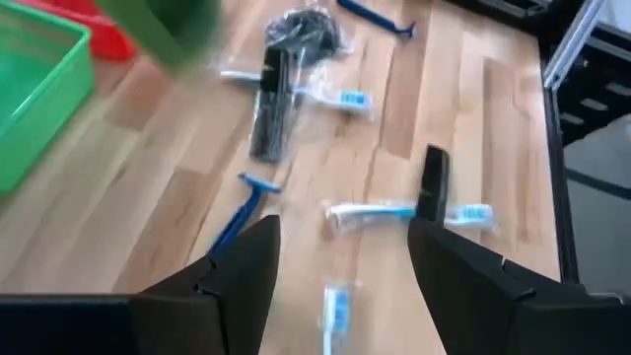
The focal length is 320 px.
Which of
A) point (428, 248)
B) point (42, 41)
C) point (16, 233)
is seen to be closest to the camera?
point (428, 248)

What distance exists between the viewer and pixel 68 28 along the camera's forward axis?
26.1cm

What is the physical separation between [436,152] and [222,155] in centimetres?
23.0

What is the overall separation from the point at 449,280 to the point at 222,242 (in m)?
0.224

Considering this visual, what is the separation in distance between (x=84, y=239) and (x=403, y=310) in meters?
0.272

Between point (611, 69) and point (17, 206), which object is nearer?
point (17, 206)

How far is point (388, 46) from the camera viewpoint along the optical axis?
1.383 feet

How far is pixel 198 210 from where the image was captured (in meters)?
0.279

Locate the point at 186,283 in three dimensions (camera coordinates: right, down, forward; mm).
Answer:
(-26, 20, 62)

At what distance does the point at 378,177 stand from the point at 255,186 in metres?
0.126

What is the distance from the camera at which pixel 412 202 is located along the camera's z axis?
33.0 centimetres

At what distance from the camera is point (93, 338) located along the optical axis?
0.035 m

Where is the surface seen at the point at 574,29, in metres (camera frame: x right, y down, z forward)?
(0.364, -0.214, 0.448)

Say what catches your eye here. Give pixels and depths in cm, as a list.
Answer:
- blue razor (242, 213): 28.4 cm
- black stick (271, 112): 31.9 cm

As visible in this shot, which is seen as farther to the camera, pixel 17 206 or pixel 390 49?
pixel 390 49

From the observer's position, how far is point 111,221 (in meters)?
0.260

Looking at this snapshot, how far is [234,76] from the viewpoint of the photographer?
1.118 ft

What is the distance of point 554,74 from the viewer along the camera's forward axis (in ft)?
1.518
